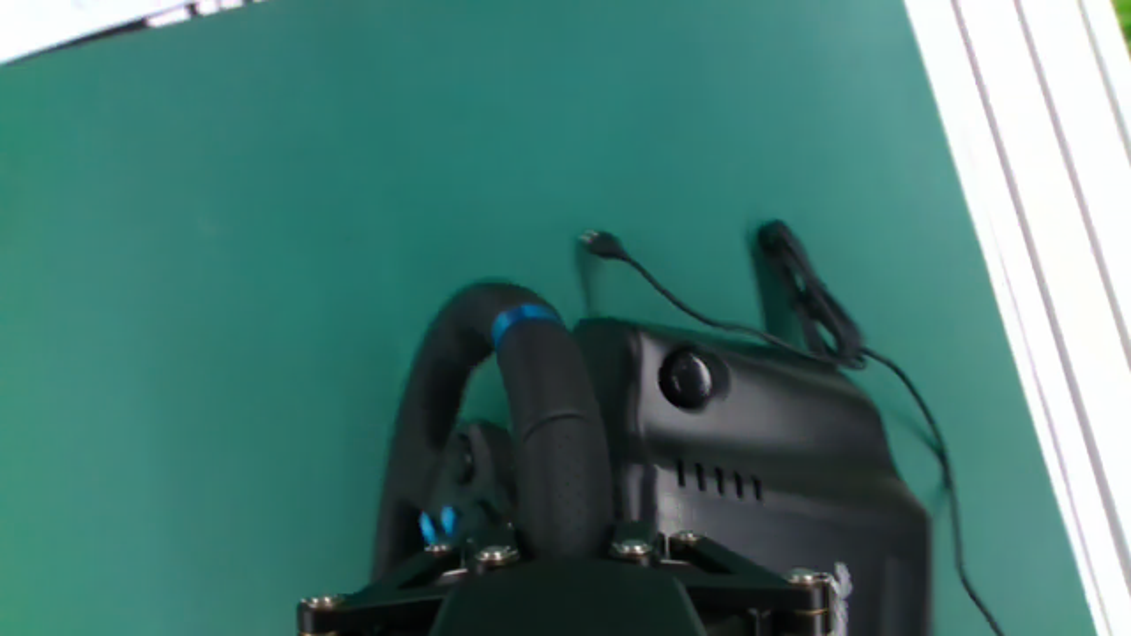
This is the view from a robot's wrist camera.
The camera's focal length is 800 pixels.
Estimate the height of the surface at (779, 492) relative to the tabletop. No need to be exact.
133 mm.

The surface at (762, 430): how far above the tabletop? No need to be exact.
127 mm.

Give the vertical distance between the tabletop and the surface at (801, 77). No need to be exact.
0 mm.

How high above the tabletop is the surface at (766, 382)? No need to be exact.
118 mm.

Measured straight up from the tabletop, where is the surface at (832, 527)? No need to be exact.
119 mm.

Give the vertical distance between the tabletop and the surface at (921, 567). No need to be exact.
86 mm.

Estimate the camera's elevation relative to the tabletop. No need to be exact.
528 mm.

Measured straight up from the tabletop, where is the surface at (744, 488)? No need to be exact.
145 mm.

